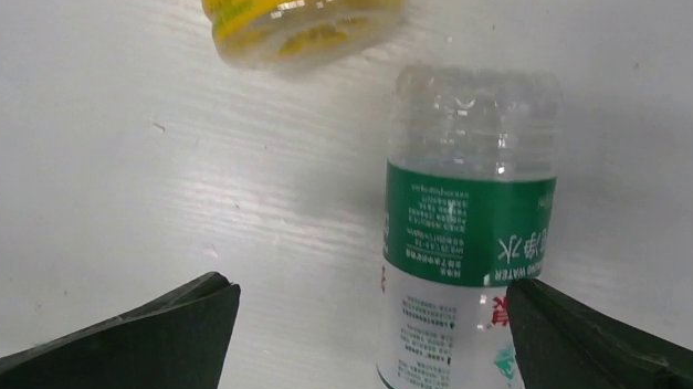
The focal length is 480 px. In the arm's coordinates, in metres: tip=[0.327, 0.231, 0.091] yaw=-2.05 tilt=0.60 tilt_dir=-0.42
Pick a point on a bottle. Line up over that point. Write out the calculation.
Bottle: pixel (294, 11)
Going straight down, the gripper lands at: (377, 217)
Offset right in the picture ~ -0.023 m
Offset up in the picture ~ 0.081 m
Picture right, in the arm's axes = (cos(yaw), sin(yaw)) = (cos(-2.05), sin(-2.05)) = (-0.461, -0.887)
Picture up, in the arm's axes = (-sin(yaw), cos(yaw)) = (0.887, -0.461)
Move = offset right * picture right + offset up * picture up = -0.023 * (-0.461, -0.887) + 0.081 * (0.887, -0.461) = (0.082, -0.017) m
Target = tip + move = (0.327, 0.231) + (0.082, -0.017) = (0.409, 0.214) m
Length of the move = sqrt(0.082**2 + (-0.017)**2) = 0.084 m
Lined up to begin with (within 0.02 m)? 0.084 >= 0.02, so no
